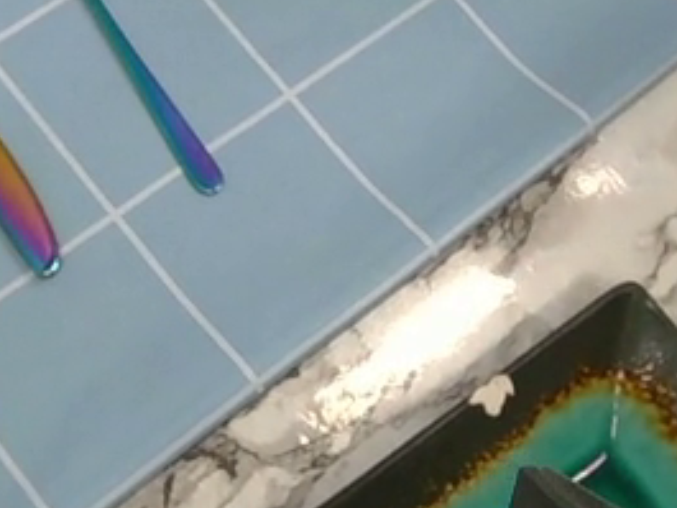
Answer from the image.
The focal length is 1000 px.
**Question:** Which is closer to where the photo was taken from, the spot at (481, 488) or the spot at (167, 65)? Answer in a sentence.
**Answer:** Between the spot at (481, 488) and the spot at (167, 65), the lens is nearest to the spot at (481, 488).

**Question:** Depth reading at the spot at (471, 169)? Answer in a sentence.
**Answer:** From where the picture was taken, the spot at (471, 169) is about 386 mm away.

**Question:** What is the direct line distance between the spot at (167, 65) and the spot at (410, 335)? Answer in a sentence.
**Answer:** Measured point to point, the spot at (167, 65) and the spot at (410, 335) are 137 mm apart.

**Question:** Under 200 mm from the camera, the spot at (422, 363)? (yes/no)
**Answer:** no

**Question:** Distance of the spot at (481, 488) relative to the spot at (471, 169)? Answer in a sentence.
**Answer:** distance from the spot at (471, 169) to the spot at (481, 488) is roughly 122 mm

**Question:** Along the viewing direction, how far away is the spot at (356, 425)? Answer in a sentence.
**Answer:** The z-distance from the camera to the spot at (356, 425) is 351 mm.

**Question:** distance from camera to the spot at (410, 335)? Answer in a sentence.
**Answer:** The z-distance from the camera to the spot at (410, 335) is 366 mm.

